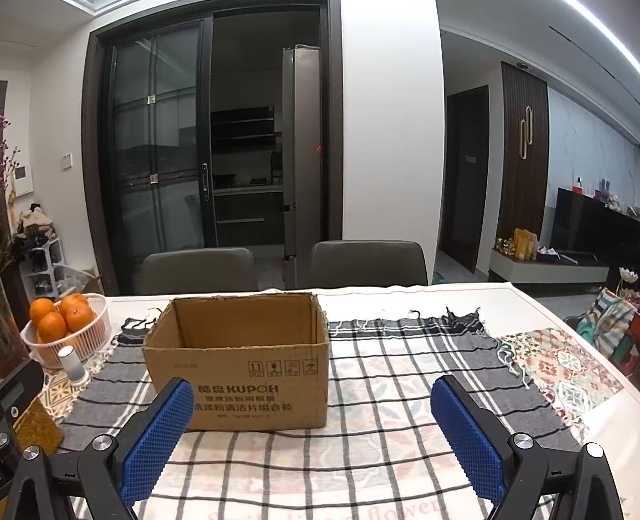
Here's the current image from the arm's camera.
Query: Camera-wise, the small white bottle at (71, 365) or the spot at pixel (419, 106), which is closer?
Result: the small white bottle at (71, 365)
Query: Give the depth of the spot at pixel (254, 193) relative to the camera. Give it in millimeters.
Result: 3405 mm
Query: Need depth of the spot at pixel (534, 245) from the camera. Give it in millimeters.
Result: 2236 mm
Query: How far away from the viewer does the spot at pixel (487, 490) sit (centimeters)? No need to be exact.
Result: 5 cm
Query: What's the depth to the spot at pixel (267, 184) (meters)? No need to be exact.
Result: 3.58 m
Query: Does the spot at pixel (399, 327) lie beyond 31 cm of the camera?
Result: yes
